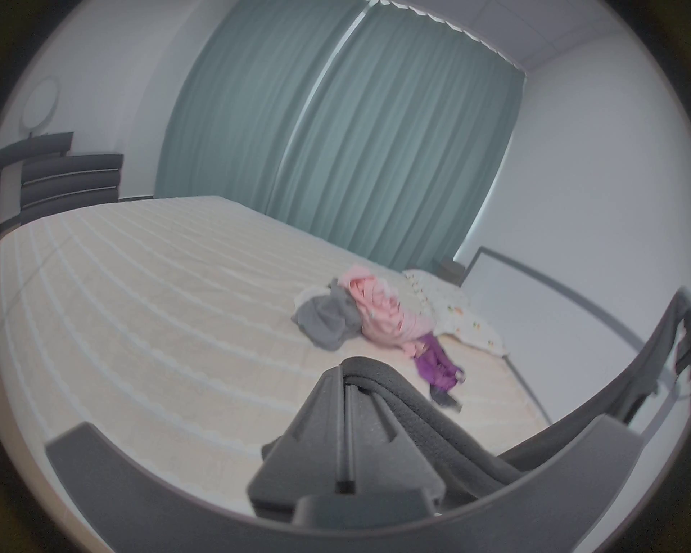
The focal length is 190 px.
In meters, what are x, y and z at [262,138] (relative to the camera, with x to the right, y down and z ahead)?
(-0.697, -1.168, 1.283)

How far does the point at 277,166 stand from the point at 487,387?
1.887 meters

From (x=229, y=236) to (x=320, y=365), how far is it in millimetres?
632

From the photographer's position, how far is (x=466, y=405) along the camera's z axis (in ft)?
1.239

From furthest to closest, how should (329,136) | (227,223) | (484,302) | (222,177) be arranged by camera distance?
(222,177) → (329,136) → (484,302) → (227,223)

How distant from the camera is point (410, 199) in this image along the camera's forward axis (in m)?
1.411

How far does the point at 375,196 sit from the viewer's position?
1.422 meters

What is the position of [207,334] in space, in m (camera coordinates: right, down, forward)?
(-0.252, 0.107, 0.287)

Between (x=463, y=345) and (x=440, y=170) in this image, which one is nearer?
(x=463, y=345)

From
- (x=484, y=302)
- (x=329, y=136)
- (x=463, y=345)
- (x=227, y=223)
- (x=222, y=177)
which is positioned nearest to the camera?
(x=463, y=345)

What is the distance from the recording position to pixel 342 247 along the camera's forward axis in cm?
159.3

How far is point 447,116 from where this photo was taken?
3.660ft

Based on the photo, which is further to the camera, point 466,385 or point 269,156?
point 269,156

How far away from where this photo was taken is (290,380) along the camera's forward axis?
0.963 ft

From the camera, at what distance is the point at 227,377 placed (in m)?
0.243

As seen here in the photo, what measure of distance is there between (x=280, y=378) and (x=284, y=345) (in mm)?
77

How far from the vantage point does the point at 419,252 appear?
1619 millimetres

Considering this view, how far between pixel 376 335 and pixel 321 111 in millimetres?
1663

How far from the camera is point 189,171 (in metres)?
1.407

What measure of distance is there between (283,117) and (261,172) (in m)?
0.506

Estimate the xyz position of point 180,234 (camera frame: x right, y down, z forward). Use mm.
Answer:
(-581, -149, 518)

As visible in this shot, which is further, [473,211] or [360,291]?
[473,211]

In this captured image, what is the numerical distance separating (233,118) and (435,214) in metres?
2.016
